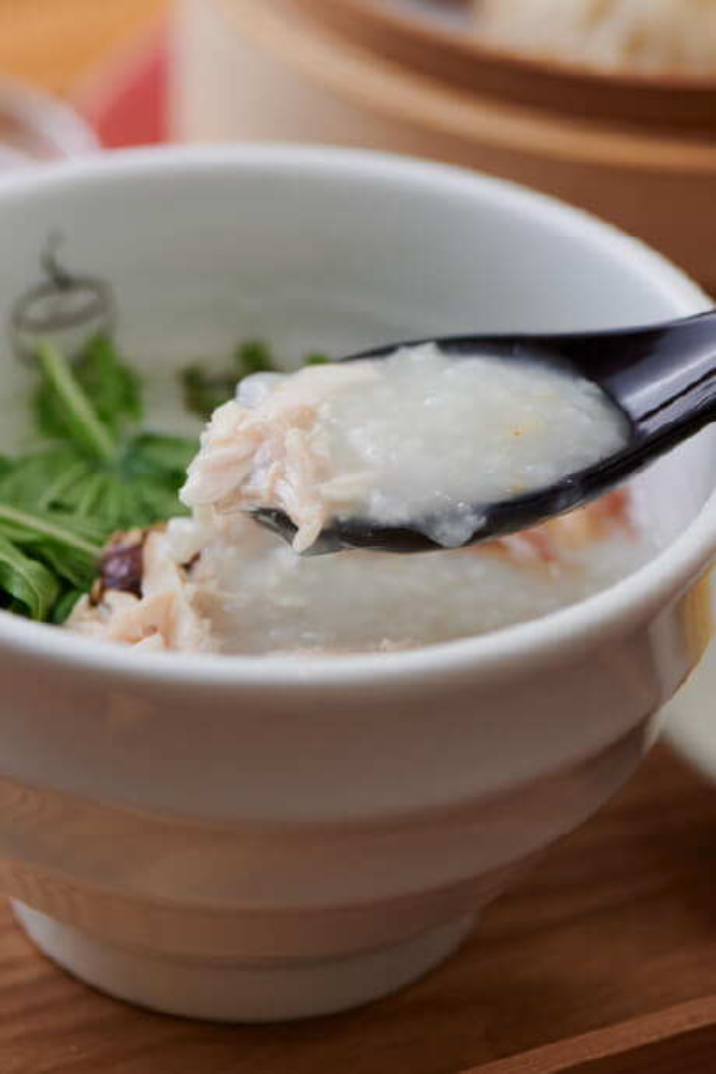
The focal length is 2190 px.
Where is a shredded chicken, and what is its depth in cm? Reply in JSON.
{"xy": [277, 455], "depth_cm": 35.1}
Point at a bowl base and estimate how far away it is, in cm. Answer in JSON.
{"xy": [240, 978], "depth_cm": 34.7}
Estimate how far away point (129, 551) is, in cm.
37.5
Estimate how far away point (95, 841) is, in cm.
30.9
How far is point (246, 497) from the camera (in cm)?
35.3
